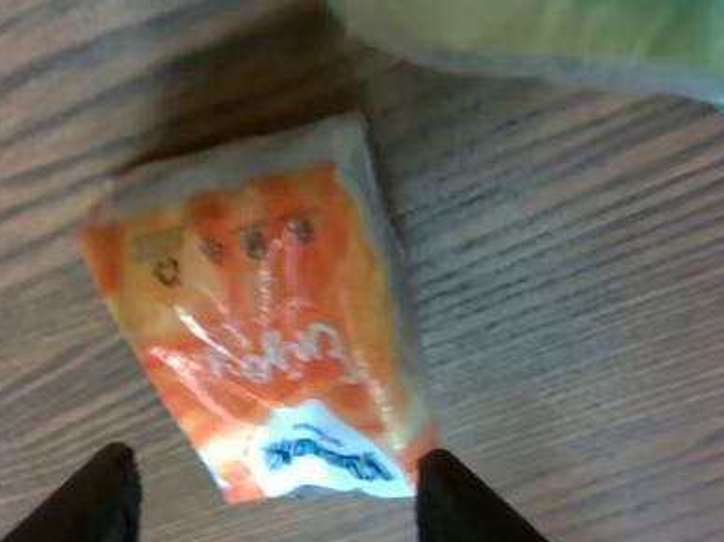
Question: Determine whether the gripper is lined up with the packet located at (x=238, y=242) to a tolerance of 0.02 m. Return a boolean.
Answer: False

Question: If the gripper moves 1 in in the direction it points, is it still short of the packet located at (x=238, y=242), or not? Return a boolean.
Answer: False

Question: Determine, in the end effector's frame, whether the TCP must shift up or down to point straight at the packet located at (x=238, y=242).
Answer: Up

